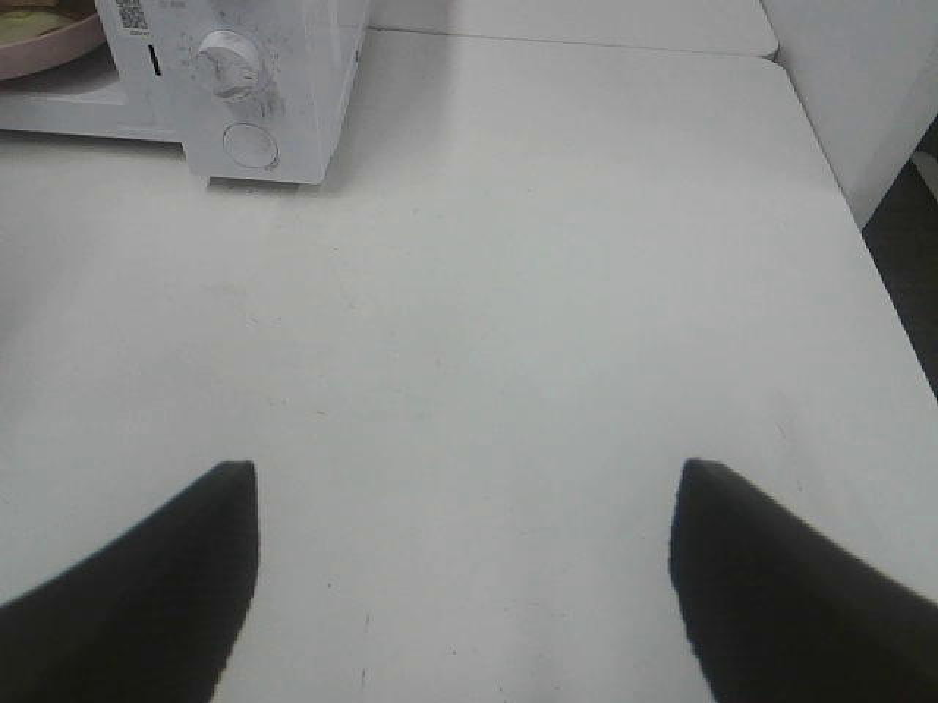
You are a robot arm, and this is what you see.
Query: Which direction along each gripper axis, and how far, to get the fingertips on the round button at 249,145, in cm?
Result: left 14 centimetres; up 1 centimetre; forward 40 centimetres
